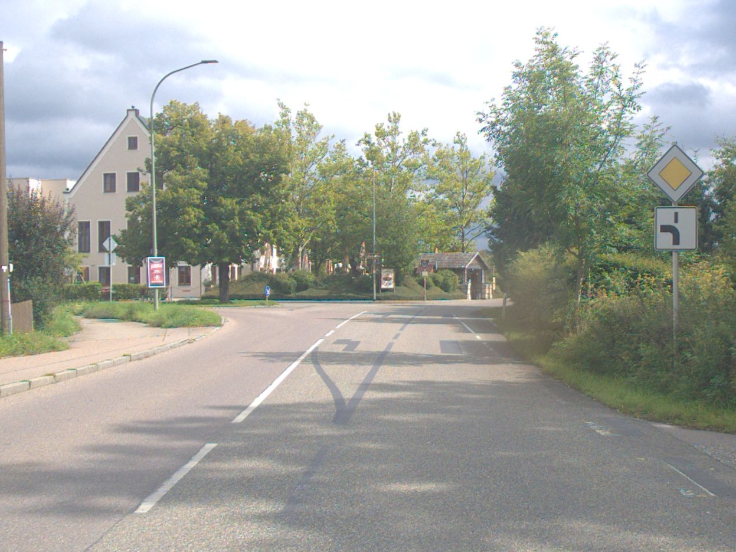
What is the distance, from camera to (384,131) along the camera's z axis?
79.2 m

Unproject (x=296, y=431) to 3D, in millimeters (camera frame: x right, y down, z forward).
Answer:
(-770, 1601, 10368)

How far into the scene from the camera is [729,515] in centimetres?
630

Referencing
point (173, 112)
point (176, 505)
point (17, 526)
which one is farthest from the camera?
point (173, 112)

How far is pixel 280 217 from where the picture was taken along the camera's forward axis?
5563 cm

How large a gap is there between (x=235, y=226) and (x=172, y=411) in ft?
137

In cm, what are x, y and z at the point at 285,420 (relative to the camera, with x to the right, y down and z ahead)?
(-95, 159, 1106)

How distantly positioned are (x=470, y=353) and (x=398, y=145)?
58724 mm

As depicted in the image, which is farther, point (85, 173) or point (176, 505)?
point (85, 173)

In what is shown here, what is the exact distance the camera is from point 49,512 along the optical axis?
657 cm

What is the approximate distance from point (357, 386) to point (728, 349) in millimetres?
5689

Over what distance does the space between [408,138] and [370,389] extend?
213 feet

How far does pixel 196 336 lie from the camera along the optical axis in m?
28.4

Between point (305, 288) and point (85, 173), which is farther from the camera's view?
point (85, 173)

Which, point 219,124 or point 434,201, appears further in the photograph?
point 434,201

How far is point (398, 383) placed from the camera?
1523cm

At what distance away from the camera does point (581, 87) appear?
62.3ft

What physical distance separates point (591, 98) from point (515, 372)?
618 cm

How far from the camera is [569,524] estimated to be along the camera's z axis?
6.11m

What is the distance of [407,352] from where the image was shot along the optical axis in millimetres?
22287

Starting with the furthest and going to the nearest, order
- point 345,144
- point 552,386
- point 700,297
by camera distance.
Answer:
point 345,144
point 700,297
point 552,386

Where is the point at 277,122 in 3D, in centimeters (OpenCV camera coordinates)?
(-721, -1164, 7637)

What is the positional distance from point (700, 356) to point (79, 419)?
762 cm
